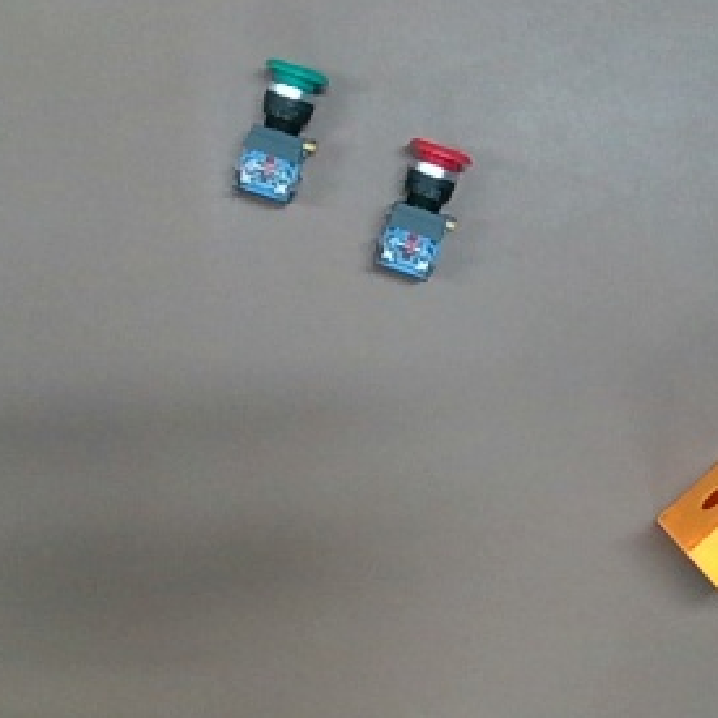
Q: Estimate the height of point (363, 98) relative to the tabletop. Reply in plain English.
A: Measured up from the tabletop, point (363, 98) is at 0.0 centimeters.
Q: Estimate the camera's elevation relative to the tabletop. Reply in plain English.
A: The lens's height over the tabletop is 62.6 centimeters.
